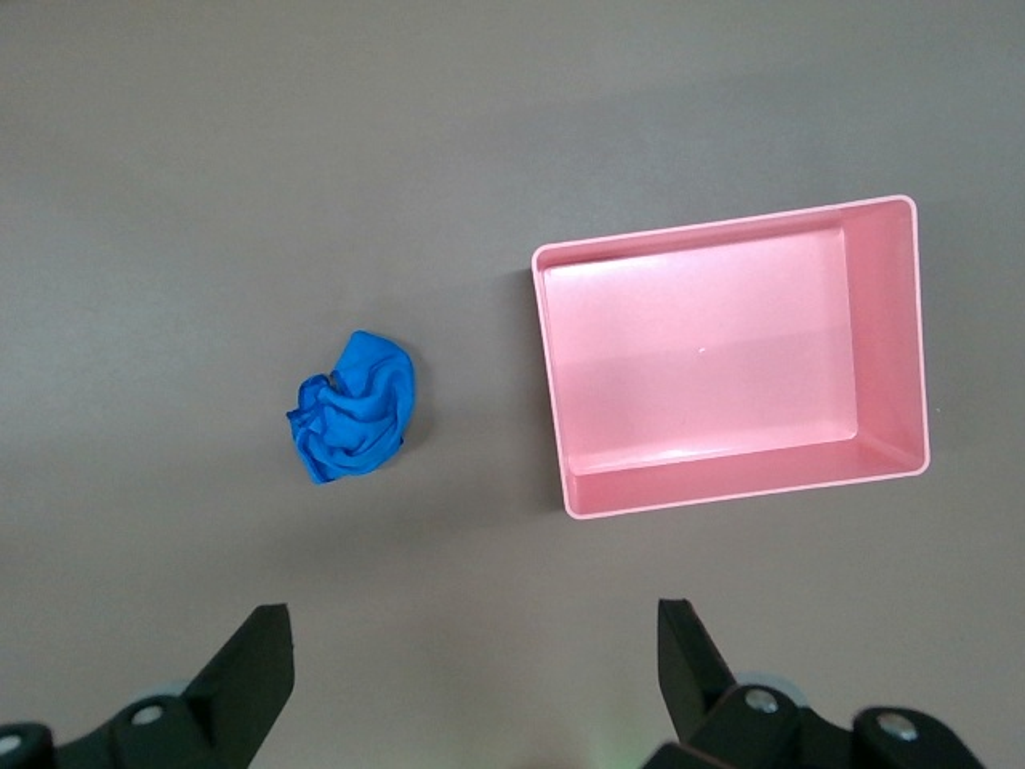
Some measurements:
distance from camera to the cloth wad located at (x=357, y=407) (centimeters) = 60
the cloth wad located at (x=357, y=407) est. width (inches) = 6
